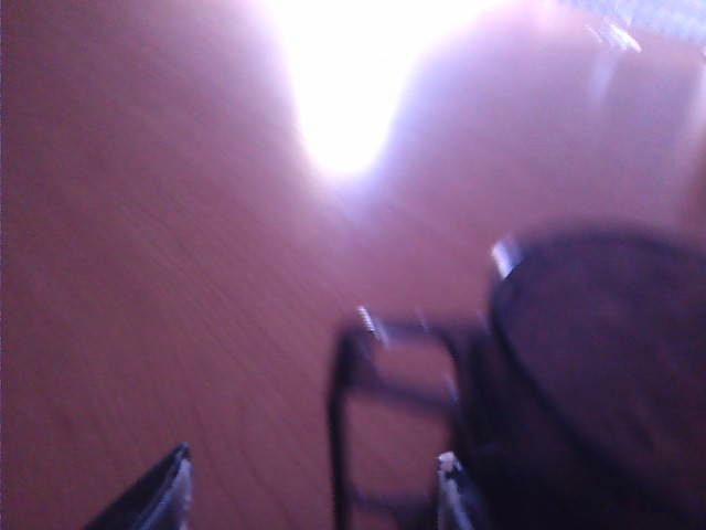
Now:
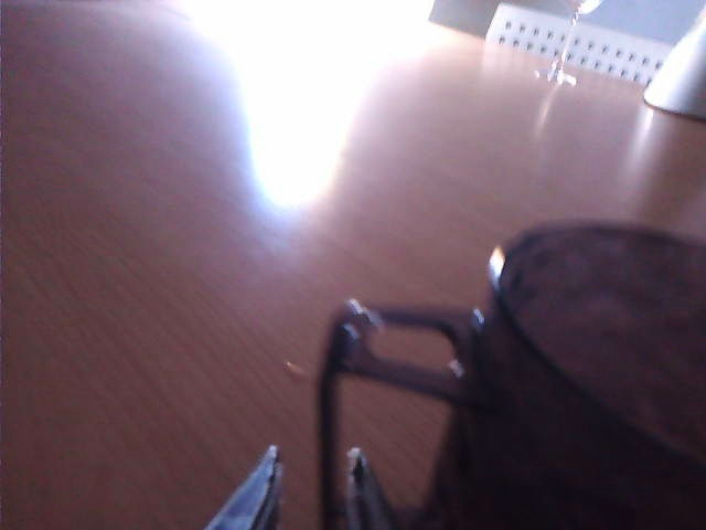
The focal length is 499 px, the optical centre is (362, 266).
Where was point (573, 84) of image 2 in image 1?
[637, 50]
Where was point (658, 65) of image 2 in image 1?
out of view
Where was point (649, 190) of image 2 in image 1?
out of view
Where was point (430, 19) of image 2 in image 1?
out of view
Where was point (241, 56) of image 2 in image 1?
[295, 19]
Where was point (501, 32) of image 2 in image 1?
out of view
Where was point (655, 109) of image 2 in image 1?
out of view
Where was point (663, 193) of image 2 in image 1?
out of view
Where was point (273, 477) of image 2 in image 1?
on the gripper
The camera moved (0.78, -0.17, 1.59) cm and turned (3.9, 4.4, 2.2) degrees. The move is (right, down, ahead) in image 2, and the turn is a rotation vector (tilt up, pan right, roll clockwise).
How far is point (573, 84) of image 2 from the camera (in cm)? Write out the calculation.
In image 1: (637, 50)
Lens distortion: small
Without the rotation = (637, 50) rotated by (-3.9, -4.4, -2.2) degrees = (575, 87)
Shift in y = 87 - 84 = 3 px, too small to triangulate
Depth by eye ≈ 84.7 cm
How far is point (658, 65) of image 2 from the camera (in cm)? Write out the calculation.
In image 1: out of view, so can't triangulate
Depth by eye ≈ 107.8 cm
